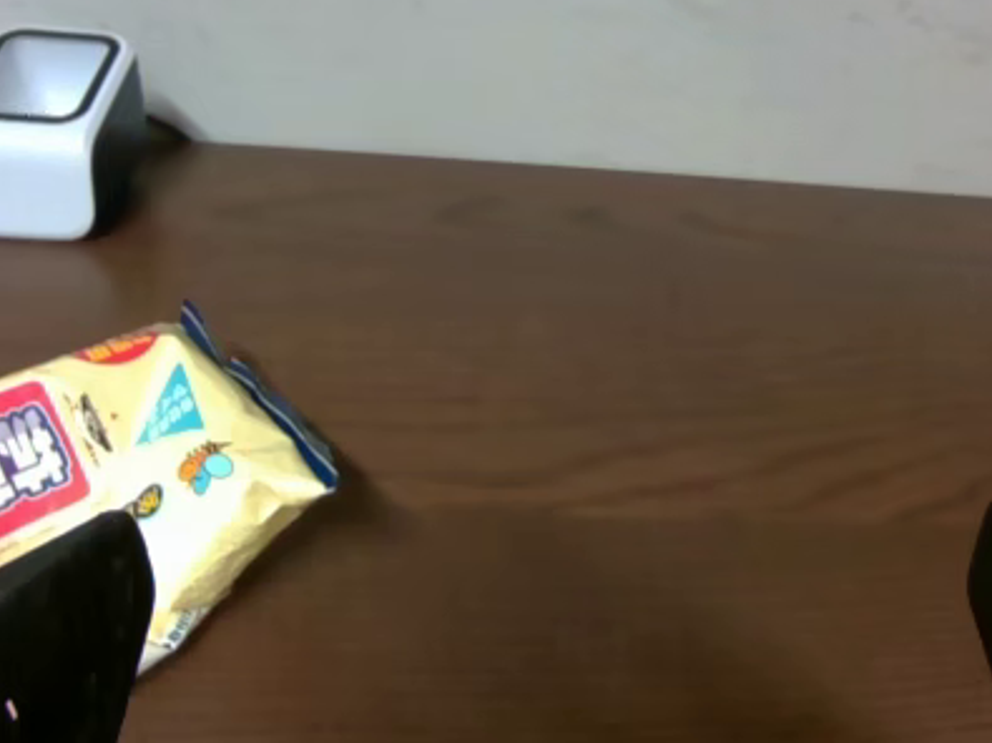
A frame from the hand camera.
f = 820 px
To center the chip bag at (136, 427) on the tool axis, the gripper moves 5.3 in left and 3.2 in down.
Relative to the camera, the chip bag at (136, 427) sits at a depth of 10.5 in.
